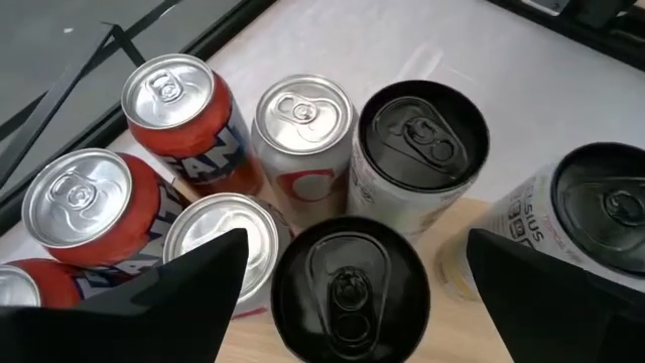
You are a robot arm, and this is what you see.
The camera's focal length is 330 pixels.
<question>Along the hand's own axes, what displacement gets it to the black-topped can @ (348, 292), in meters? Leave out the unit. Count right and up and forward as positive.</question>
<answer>(-0.002, -0.019, -0.002)</answer>
